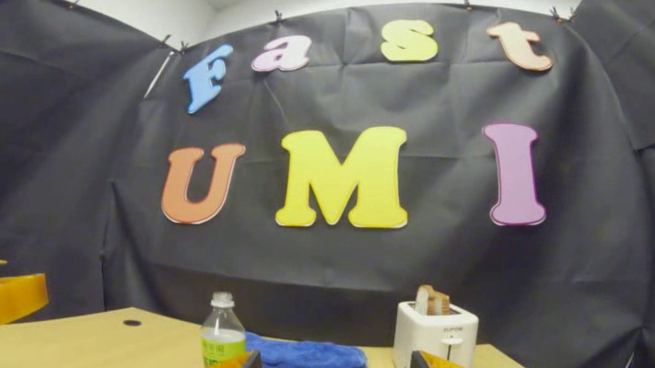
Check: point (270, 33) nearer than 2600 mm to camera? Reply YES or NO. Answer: YES
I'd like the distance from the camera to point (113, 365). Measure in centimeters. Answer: About 36.9 cm from the camera.
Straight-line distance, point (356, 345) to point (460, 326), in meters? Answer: The distance is about 0.371 m.
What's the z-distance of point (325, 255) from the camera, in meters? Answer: Looks like 0.731 m.
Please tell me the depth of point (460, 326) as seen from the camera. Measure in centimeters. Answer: Looks like 38.9 cm.
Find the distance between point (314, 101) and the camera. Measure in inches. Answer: That's 37.3 in.
